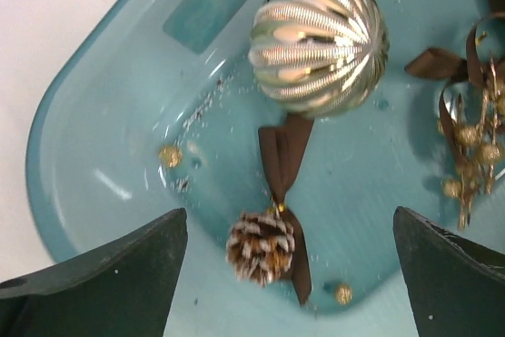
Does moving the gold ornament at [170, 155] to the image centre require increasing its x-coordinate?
yes
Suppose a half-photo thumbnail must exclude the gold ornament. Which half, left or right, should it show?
right
